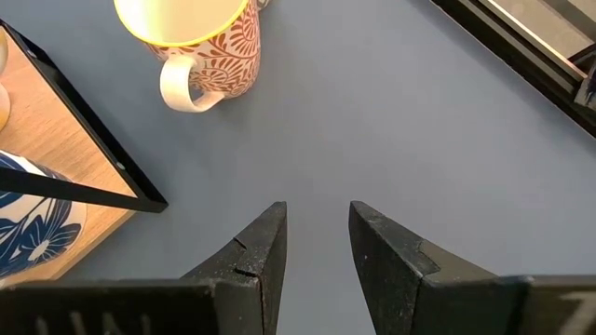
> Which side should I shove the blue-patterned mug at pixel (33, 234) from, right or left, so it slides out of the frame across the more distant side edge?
Left
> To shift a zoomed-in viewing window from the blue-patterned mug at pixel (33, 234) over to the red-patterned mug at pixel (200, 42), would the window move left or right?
Right
